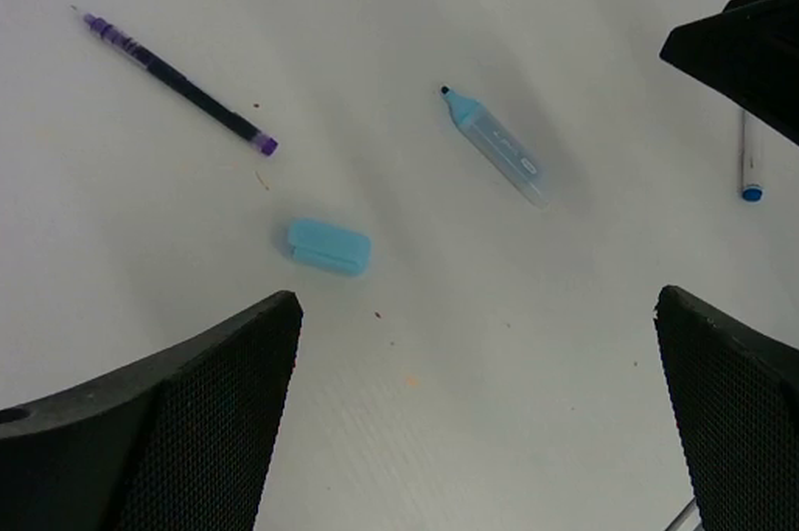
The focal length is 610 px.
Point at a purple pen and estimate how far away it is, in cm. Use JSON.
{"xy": [157, 67], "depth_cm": 32.1}
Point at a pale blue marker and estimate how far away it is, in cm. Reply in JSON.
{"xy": [479, 126], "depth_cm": 39.5}
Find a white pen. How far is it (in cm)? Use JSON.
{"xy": [753, 191], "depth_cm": 50.1}
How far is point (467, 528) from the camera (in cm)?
32.4
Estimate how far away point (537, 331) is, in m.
0.381
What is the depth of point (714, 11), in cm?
57.4
